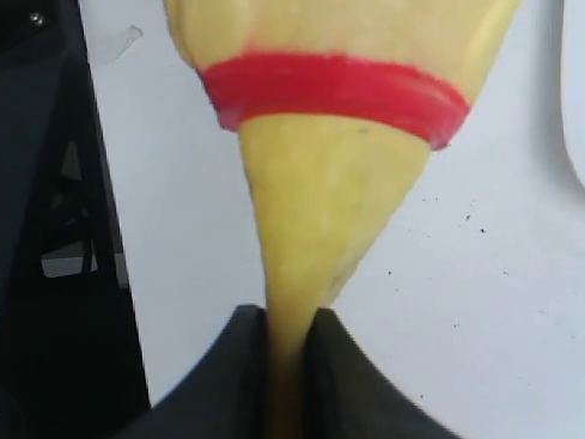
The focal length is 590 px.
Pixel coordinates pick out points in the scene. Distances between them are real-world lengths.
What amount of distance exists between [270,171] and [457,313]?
19.8cm

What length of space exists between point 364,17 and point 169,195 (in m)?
0.264

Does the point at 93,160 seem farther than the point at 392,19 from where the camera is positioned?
Yes

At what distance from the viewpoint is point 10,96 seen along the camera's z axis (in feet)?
1.333

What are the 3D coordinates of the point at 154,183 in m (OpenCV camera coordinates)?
(-0.084, -0.022, 0.358)

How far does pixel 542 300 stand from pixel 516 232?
0.033 m

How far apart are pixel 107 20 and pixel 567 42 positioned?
0.938 feet

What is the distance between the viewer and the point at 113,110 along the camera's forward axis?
382 mm

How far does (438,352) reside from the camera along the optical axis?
0.924 ft

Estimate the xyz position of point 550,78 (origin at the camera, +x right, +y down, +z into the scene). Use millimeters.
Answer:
(126, -69, 293)

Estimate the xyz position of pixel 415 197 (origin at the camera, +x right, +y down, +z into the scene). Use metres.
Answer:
(0.063, -0.011, 0.302)

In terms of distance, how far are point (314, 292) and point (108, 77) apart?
32.3 centimetres

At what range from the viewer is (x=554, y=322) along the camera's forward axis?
0.269m

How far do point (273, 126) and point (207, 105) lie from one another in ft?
0.848

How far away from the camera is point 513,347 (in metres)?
0.272

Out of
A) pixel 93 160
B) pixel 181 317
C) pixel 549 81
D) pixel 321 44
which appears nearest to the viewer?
pixel 321 44

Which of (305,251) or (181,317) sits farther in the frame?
(181,317)

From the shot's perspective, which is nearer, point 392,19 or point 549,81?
point 392,19

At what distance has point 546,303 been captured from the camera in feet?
0.892

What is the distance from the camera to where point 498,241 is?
28.5 cm

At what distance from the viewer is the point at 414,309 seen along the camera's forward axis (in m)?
0.290

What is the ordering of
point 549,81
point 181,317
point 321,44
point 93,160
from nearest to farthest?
point 321,44
point 549,81
point 181,317
point 93,160

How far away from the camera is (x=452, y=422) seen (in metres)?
0.273
